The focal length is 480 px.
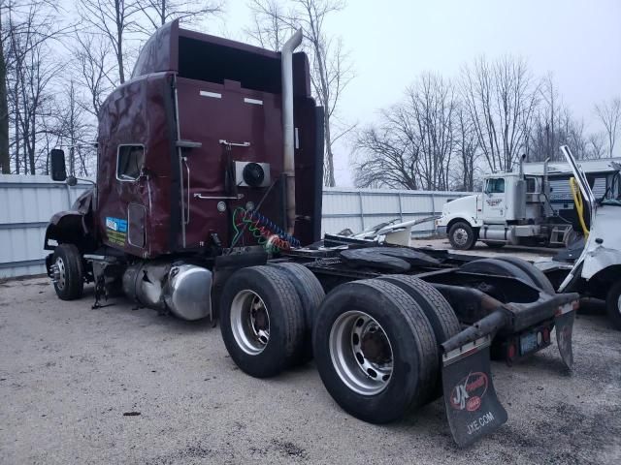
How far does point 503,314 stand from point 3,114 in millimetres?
17778

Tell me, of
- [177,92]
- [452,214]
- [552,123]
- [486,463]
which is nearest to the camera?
[486,463]

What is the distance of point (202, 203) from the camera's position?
20.0 feet

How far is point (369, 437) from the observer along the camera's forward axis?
3117mm

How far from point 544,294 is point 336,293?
1.71 m

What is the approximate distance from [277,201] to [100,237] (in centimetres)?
298

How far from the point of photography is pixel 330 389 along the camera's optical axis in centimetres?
354

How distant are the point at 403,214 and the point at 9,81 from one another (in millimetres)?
17700

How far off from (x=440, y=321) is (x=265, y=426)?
1420 mm

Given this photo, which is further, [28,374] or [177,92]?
[177,92]

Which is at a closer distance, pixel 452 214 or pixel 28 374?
pixel 28 374

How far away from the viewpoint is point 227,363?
185 inches

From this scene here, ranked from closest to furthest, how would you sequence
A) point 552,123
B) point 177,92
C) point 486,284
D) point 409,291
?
1. point 409,291
2. point 486,284
3. point 177,92
4. point 552,123

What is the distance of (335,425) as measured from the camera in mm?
3314

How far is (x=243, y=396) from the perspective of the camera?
3.87 meters

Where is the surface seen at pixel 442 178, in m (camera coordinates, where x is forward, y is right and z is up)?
(41.06, 11.40, 4.64)

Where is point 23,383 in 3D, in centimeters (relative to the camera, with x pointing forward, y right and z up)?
(434, -261, -137)

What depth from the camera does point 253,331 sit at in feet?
14.9

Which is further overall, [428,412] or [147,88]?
[147,88]

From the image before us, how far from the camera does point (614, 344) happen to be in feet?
16.8

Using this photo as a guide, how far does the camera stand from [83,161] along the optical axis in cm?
2327

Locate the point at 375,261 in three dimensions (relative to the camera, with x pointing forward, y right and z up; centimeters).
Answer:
(428, 58, -26)

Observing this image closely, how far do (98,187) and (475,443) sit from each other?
624 centimetres
